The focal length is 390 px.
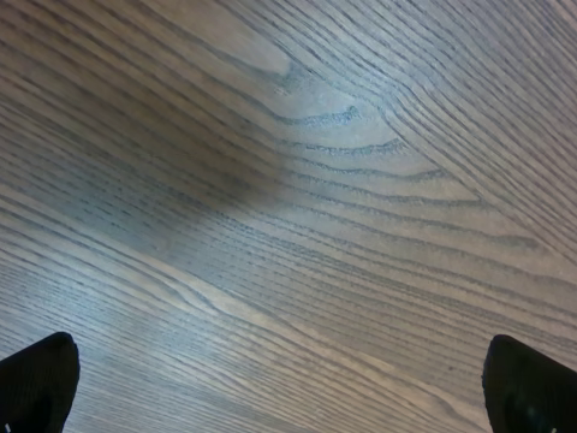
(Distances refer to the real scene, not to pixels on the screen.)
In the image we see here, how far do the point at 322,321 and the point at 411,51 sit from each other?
16.0cm

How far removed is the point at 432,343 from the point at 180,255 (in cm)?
17.6

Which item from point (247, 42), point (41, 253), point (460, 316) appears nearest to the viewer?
point (247, 42)

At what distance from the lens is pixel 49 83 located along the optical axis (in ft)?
0.558

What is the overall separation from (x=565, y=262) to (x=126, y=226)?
0.271 metres

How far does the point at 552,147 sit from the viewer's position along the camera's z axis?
224mm

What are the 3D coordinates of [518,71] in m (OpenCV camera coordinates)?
(0.119, -0.075, 0.204)

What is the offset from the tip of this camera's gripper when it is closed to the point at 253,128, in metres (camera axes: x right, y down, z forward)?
(-0.014, -0.078, 0.098)

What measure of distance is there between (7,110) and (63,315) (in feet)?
0.367

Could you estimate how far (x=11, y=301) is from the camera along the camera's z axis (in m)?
0.205

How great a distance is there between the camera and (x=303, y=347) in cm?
24.8

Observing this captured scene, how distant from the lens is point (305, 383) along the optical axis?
260mm

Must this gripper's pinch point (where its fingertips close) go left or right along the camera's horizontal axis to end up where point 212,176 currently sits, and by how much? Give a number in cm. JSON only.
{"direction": "left", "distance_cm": 3.5}

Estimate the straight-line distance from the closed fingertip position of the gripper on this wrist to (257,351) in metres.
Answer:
0.158

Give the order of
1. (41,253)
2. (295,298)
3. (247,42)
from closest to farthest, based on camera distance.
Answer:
(247,42) < (41,253) < (295,298)

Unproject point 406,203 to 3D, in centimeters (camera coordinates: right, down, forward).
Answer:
(6.6, -0.7, 22.2)

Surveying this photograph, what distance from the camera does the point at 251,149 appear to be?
0.197 m

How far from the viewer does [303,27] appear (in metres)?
0.179

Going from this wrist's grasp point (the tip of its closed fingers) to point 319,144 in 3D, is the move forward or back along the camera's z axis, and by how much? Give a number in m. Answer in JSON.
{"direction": "forward", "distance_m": 0.106}

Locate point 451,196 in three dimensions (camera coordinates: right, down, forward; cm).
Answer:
(9.3, -1.1, 22.5)

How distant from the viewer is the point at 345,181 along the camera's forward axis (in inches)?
8.30

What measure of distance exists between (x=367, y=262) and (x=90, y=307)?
16.0cm

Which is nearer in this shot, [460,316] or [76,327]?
[76,327]

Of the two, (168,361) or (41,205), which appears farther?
(168,361)

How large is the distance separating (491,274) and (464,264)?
0.88 inches

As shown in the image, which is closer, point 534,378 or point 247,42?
point 534,378

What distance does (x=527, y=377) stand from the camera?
7.9 cm
